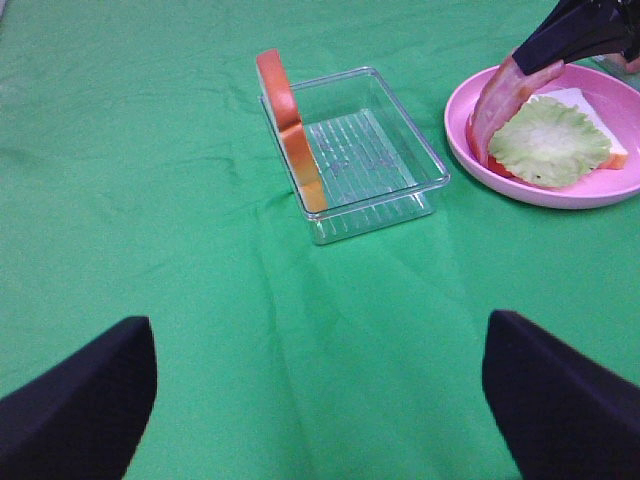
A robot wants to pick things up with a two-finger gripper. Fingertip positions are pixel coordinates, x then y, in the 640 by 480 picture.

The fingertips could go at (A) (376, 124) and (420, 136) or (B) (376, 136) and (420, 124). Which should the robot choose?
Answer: B

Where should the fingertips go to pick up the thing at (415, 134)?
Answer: [[249, 87], [292, 77]]

